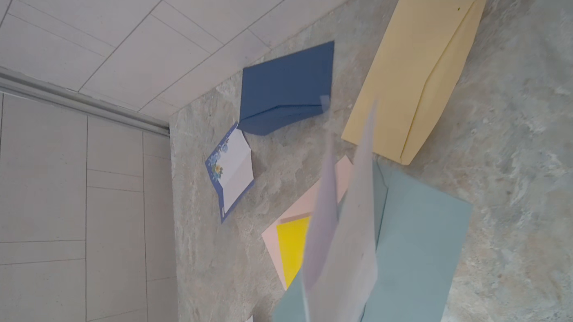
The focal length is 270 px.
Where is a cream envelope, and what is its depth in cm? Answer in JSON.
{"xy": [415, 71], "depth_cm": 39.9}
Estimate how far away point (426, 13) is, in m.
0.398
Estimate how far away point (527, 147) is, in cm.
32.7
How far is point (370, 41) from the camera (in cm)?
44.4
